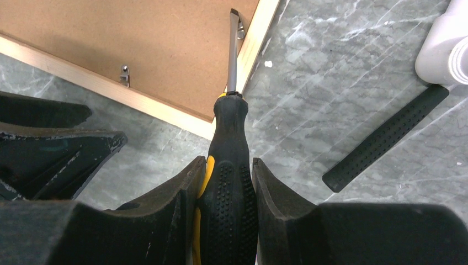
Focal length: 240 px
(1) Of the metal clip at pixel (126, 72) and the black-and-yellow screwdriver at pixel (226, 215), which is a longer way from the camera?
Solution: metal clip
(2) Compute the depth of the black textured tool handle at pixel (386, 136) in camera coordinates. Report lengths in centimetres. Digits only.
Solution: 21.0
(3) How much jaw opening does the black textured tool handle at pixel (386, 136) require? Report lengths in centimetres. Digits only.
Solution: 2.0
